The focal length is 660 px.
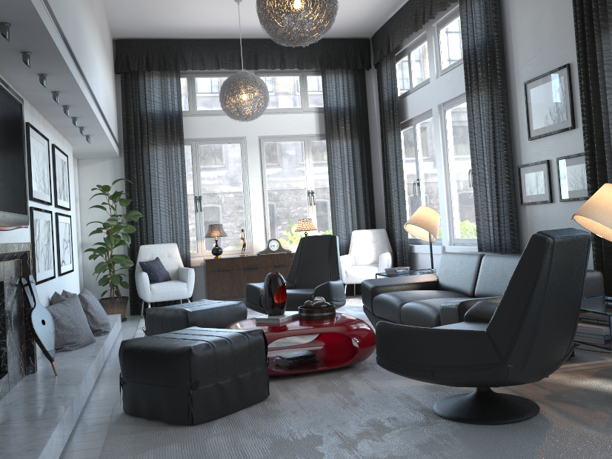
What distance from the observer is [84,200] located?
7775 mm

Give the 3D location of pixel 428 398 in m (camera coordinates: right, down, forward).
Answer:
(0.61, 0.84, 3.29)

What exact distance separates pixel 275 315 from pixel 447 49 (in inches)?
146

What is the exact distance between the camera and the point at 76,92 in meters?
4.29

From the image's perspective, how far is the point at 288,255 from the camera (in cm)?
778

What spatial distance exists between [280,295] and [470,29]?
3060mm

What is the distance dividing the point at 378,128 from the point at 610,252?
186 inches

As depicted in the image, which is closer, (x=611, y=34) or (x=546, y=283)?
(x=546, y=283)

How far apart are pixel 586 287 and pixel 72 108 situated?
3.69 m

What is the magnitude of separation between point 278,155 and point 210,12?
2.00 metres

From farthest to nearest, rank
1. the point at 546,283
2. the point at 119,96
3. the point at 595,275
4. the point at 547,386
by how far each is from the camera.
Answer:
the point at 119,96 → the point at 595,275 → the point at 547,386 → the point at 546,283

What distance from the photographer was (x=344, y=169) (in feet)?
27.2

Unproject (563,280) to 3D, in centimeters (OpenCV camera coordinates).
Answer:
(104, 21, 267)

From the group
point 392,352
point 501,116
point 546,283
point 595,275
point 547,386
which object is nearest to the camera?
point 546,283

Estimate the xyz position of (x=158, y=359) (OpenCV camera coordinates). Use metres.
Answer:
(-0.72, 0.63, 3.22)

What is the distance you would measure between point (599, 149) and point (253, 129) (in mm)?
4811

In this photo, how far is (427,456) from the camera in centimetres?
251

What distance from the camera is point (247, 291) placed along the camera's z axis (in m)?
5.66

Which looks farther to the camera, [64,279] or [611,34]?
[64,279]

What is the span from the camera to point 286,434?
9.54ft

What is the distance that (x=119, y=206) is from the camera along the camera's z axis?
786cm

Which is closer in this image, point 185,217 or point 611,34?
point 611,34

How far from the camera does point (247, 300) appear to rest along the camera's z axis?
566 centimetres
